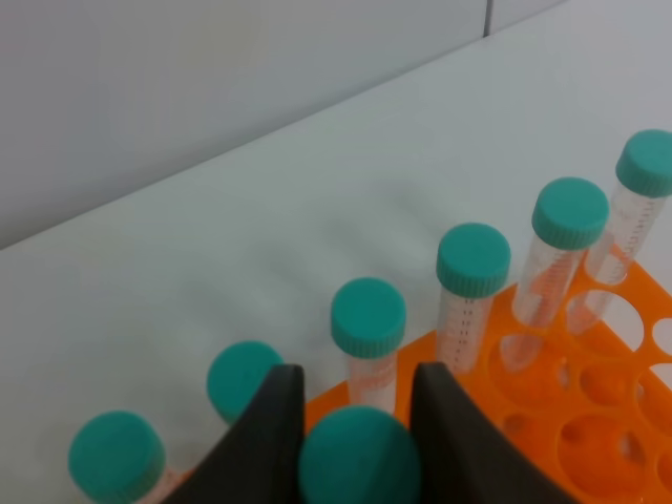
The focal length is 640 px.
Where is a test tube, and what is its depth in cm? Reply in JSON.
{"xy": [368, 307], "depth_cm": 16.8}
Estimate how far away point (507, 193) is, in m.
0.37
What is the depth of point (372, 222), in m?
0.36
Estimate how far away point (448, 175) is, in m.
0.38
